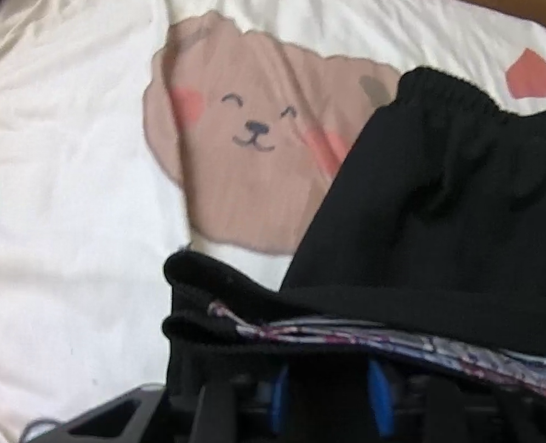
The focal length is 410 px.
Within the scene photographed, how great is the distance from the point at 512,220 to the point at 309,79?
165mm

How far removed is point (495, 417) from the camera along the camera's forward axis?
0.231 feet

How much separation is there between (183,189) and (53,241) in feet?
0.283

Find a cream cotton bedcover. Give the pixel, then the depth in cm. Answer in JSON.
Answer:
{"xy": [59, 126], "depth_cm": 25.8}

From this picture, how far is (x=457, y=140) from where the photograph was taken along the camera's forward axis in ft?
0.666

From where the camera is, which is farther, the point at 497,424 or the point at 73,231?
the point at 73,231

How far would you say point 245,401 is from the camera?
0.088m

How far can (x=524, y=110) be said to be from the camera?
0.898 ft

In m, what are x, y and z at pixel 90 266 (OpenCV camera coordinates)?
(-0.103, 0.023, 0.211)

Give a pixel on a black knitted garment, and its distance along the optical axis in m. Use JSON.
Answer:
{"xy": [488, 219], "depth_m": 0.195}

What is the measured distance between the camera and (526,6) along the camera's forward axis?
13.45 inches

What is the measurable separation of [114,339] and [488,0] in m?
0.474

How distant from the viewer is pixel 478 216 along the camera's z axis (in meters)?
0.197

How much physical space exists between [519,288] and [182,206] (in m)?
0.187

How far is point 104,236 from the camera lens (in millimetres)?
220

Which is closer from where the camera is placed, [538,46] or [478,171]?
[478,171]

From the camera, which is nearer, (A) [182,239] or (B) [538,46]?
(A) [182,239]

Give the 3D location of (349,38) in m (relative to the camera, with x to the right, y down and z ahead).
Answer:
(0.056, -0.149, 0.299)

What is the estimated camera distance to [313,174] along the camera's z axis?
0.238m
